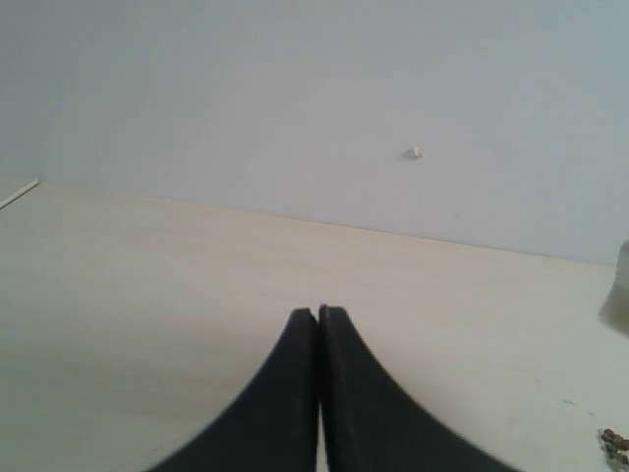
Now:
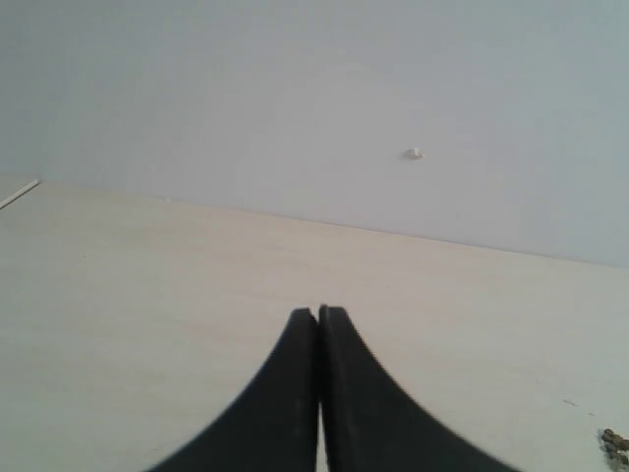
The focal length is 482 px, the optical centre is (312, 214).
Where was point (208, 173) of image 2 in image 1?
[208, 173]
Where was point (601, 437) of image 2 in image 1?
[602, 437]
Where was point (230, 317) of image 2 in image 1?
[230, 317]
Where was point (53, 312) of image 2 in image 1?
[52, 311]
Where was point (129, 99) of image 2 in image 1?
[129, 99]
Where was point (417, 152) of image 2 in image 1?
[417, 152]
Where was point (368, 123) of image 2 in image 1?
[368, 123]
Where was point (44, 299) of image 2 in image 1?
[44, 299]
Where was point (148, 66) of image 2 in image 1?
[148, 66]
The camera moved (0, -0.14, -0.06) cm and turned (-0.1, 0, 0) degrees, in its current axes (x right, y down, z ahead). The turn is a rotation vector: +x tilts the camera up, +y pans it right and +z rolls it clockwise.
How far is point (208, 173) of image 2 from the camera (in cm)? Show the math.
Match in image 1: (208, 173)
Lens distortion: small
With the camera's turn undone = (208, 173) rotated by (0.1, 0, 0) degrees = (208, 172)
Shift in y = 172 − 173 = -1 px, too small to triangulate
Depth ≈ 68.5 cm
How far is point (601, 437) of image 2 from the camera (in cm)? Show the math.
Match in image 1: (602, 437)
Lens distortion: small
With the camera's turn undone = (602, 437) rotated by (0.1, 0, 0) degrees = (602, 436)
Shift in x = 602 − 601 = 1 px, too small to triangulate
Depth ≈ 41.0 cm
